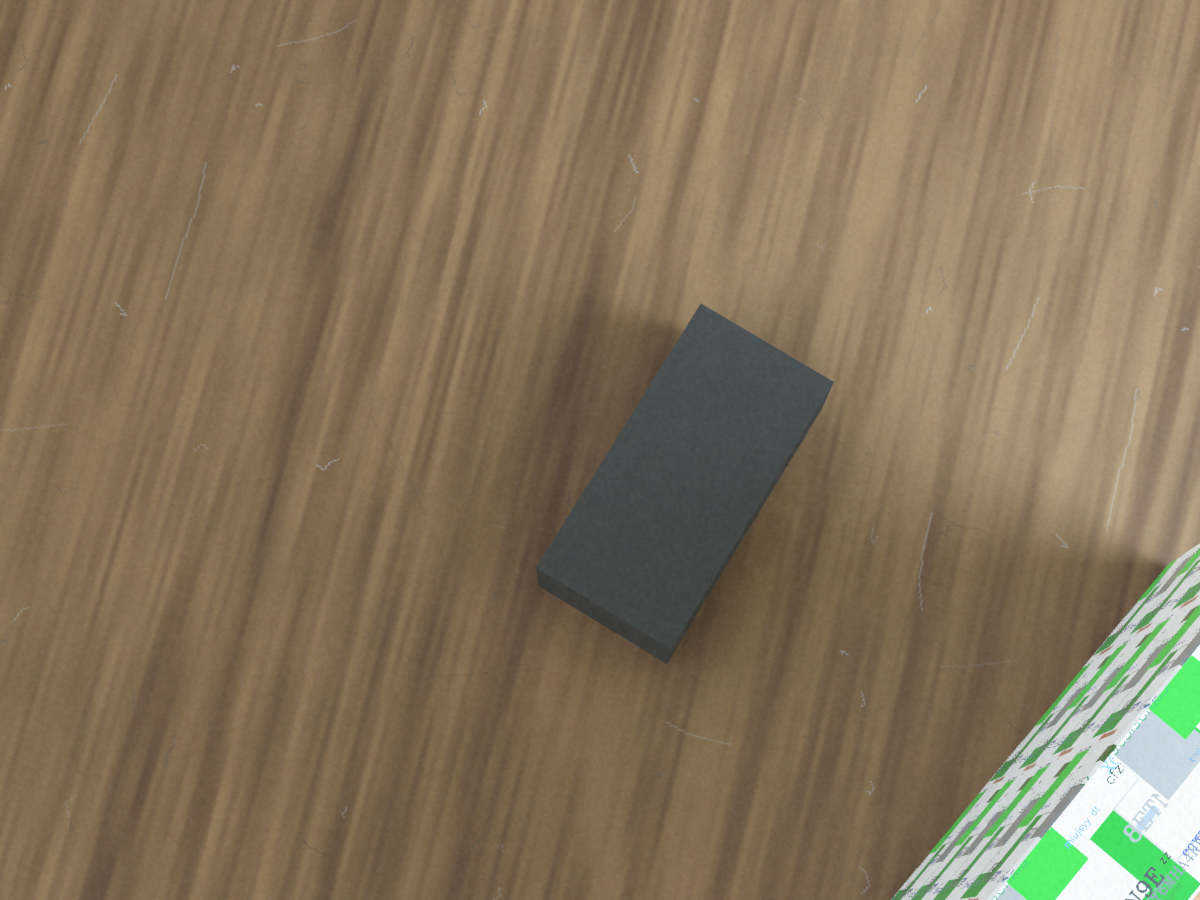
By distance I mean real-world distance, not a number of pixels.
The distance separating pixel (615,243) and pixel (1137,628) is roughly 21.7 centimetres.
From the lens, the block at (683,483) is about 75.8 centimetres away.
Seen from the camera, pixel (615,243) lies at a depth of 81.4 centimetres.
Pixel (920,143) lies at roughly 82.2 centimetres from the camera.
The estimated depth of pixel (1137,628) from the camera is 72.5 centimetres.
From where the picture was taken, pixel (620,572) is about 75.3 centimetres away.
The distance from the camera to pixel (572,810) is 77.6 centimetres.
